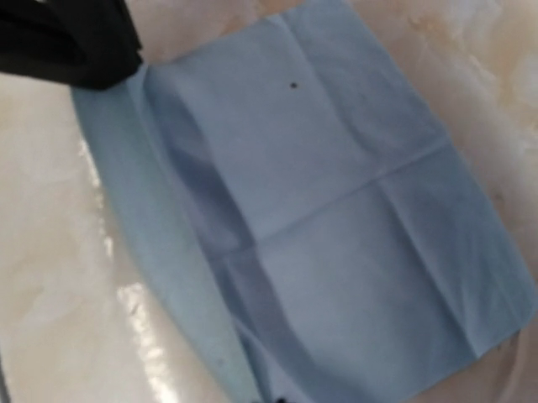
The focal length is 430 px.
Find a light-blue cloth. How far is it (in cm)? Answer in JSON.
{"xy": [368, 270], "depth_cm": 12.5}
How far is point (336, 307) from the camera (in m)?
0.123
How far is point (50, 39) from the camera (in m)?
0.095
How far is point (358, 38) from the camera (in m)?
0.146
